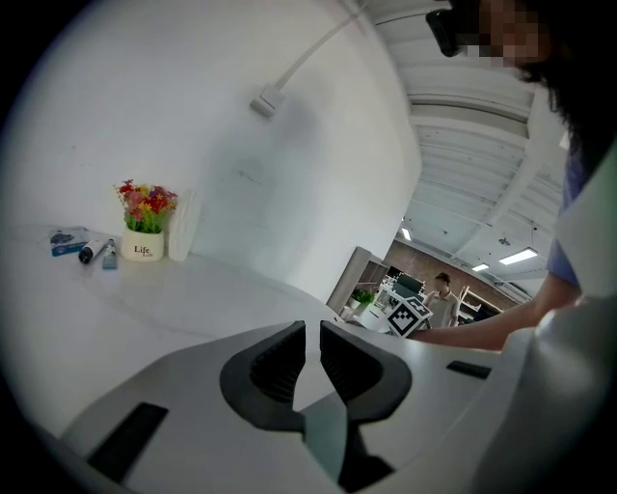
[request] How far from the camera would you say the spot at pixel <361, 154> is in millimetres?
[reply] ~750 mm
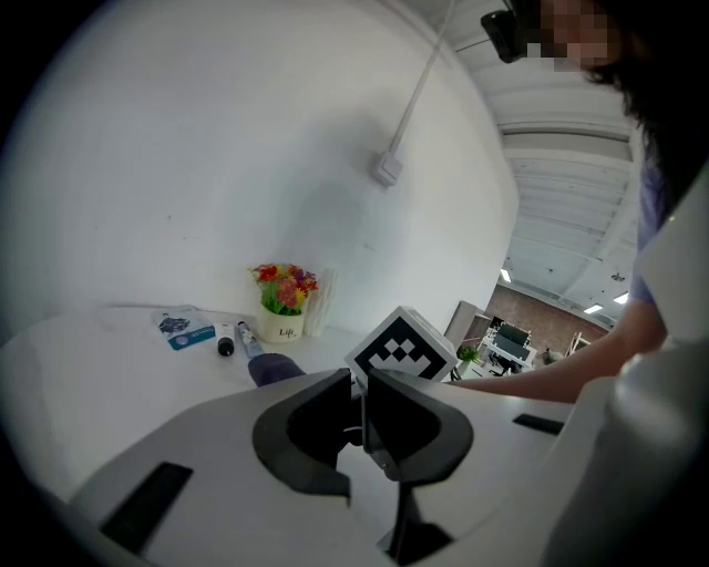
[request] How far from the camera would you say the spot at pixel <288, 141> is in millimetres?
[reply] ~334 mm
